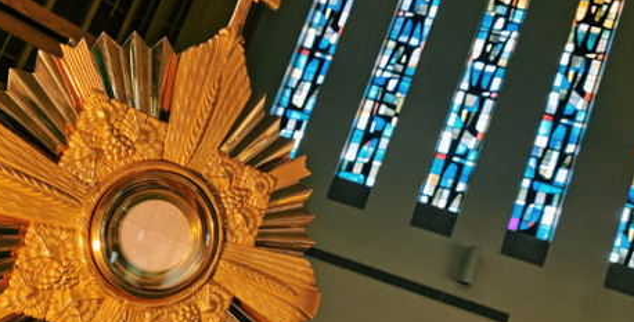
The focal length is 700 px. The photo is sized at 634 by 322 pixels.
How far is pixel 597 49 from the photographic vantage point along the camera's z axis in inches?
272

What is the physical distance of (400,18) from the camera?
6864 millimetres

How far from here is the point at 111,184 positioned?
1.86 m

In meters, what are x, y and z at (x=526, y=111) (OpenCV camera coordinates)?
(1.93, -0.46, 6.57)

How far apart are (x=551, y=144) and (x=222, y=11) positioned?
3.34m

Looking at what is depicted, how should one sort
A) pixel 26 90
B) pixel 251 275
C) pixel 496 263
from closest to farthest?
1. pixel 26 90
2. pixel 251 275
3. pixel 496 263

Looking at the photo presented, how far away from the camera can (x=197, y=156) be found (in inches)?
80.5

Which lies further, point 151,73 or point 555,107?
point 555,107

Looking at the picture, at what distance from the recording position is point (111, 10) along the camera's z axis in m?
4.71

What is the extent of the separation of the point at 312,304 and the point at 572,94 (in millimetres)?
5141

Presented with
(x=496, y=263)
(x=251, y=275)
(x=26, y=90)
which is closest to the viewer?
(x=26, y=90)

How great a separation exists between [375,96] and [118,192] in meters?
5.00

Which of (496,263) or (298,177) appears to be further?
(496,263)

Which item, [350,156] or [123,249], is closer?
[123,249]

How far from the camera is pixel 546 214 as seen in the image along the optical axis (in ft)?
21.5

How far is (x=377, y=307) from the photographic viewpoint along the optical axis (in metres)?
6.08

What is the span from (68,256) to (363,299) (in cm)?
451

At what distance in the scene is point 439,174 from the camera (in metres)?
6.56

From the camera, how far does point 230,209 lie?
2.11 metres

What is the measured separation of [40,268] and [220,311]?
56cm

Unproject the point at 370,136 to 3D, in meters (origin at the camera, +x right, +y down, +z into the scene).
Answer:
(0.50, -0.23, 6.60)

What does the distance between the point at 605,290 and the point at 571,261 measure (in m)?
0.37

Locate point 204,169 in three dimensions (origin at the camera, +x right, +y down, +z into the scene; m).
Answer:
(-0.33, 0.02, 2.06)
